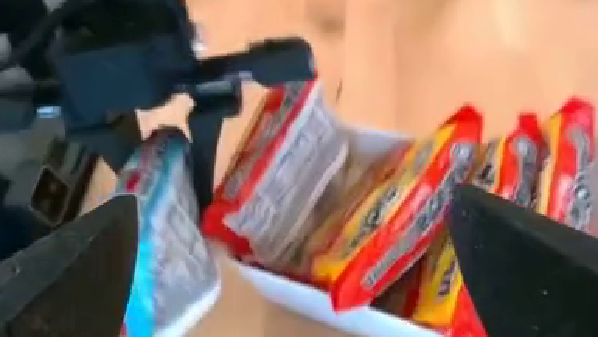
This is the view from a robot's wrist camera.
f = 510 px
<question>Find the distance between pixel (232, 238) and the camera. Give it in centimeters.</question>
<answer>30.7 centimeters</answer>
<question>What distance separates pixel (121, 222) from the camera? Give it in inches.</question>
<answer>3.6 inches</answer>
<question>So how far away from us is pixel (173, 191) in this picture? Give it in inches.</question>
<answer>10.0 inches</answer>
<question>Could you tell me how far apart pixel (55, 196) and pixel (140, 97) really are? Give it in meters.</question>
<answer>0.226 meters</answer>
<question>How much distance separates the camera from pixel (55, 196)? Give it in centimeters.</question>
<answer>42.0 centimeters</answer>
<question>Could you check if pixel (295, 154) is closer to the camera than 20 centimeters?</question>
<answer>nope</answer>
